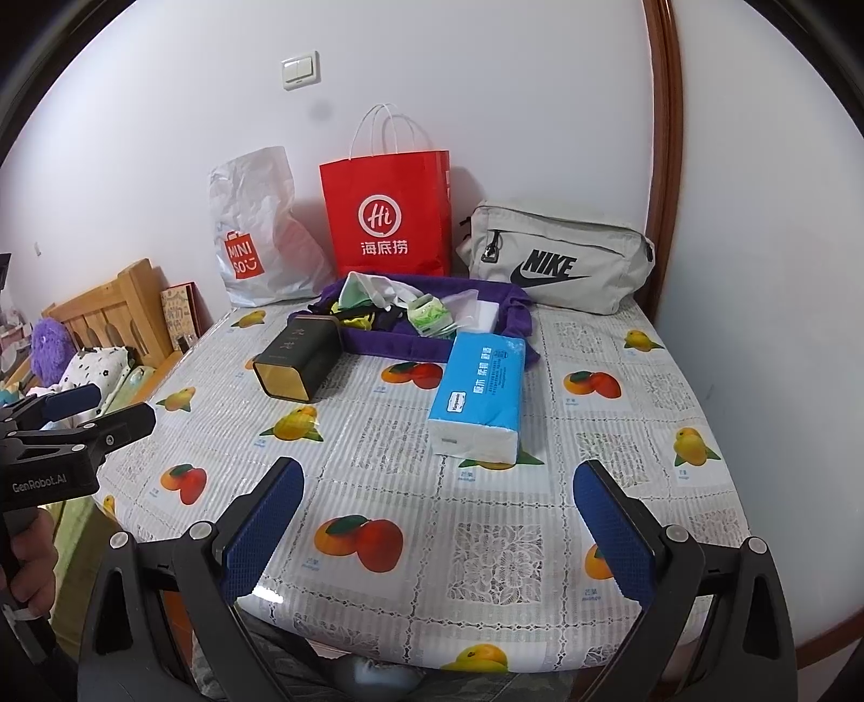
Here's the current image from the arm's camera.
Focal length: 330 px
### If an ultrasonic sensor beside the lens pinged both, which echo would return first: the grey Nike pouch or the blue tissue pack?
the blue tissue pack

### With only a small cloth at hand, which would be easier to cover completely, the grey Nike pouch or the blue tissue pack?
the blue tissue pack

### If the image were rotated a full 360 degrees, which side would the grey Nike pouch be on, left or right?
right

### Does the left half of the photo contain less or more of the grey Nike pouch than the right half?
less

### Which word should go in the gap of 'in real life, the blue tissue pack is ___ than the grey Nike pouch', bigger or smaller?
smaller

### When handing tools across in bottom-to-top image order, which of the grey Nike pouch or the blue tissue pack passes over first?
the blue tissue pack

